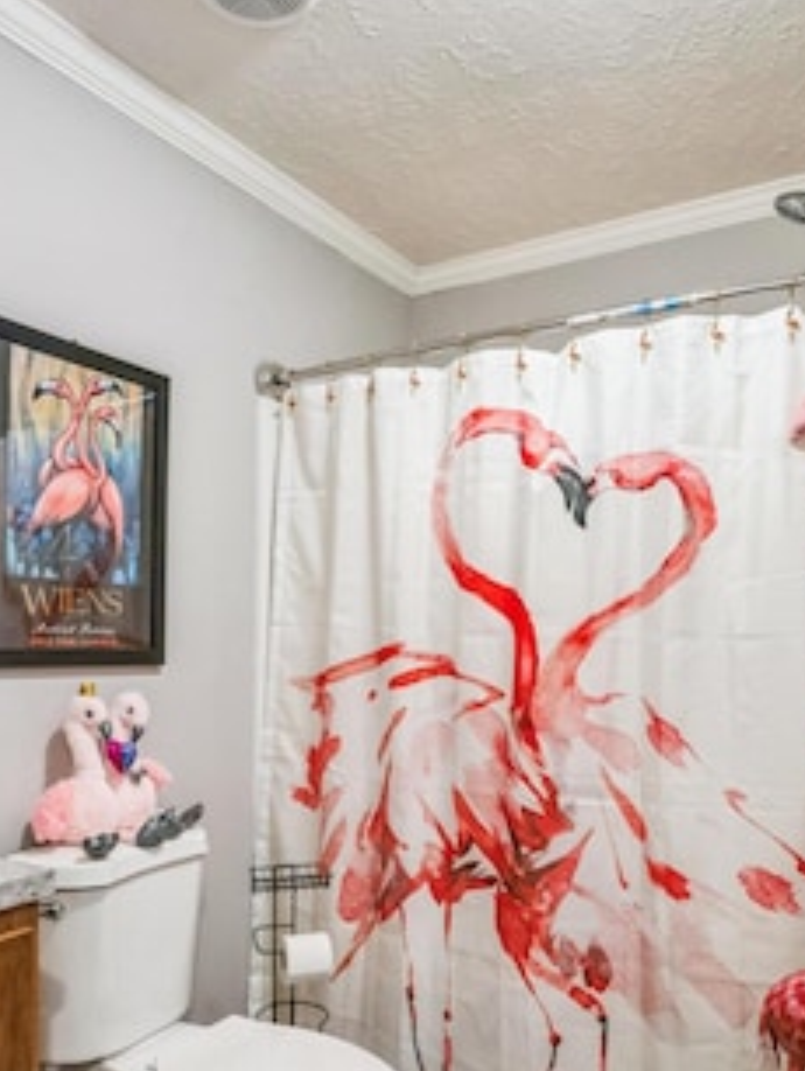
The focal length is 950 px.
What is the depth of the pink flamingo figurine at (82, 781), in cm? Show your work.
Endpoints: (81, 684), (80, 844)
True size ≈ 29.5 cm
Apparent size = √((81 - 80)² + (844 - 684)²) = 160 px
Distance = focal length × true size / apparent size = 950 × 29.5 / 160 = 175.2 cm
